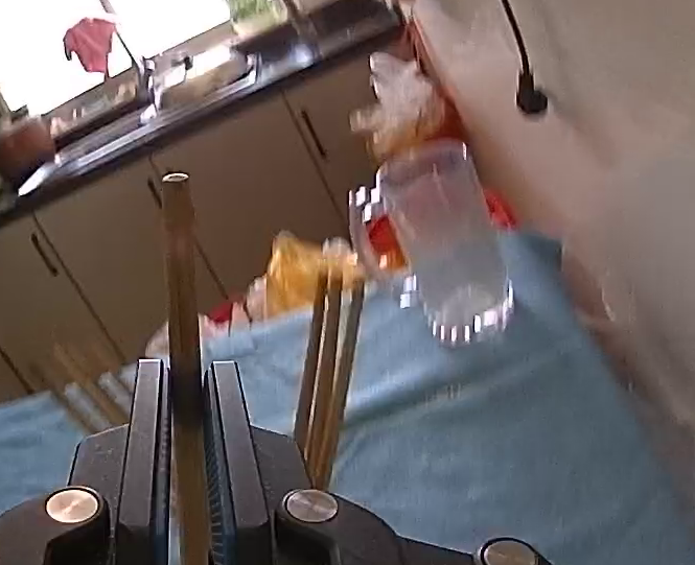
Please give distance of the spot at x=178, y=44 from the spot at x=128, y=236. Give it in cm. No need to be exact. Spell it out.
Seventy-five centimetres
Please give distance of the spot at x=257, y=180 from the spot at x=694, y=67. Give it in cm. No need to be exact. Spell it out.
One hundred twenty-nine centimetres
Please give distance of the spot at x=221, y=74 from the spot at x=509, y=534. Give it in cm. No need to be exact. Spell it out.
One hundred forty-eight centimetres
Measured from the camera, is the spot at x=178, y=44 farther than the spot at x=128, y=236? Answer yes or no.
Yes
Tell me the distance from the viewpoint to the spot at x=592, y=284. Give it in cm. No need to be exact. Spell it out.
Eighty-two centimetres
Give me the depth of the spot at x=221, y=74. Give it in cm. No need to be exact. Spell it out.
One hundred sixty centimetres
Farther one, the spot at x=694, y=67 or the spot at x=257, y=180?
The spot at x=257, y=180
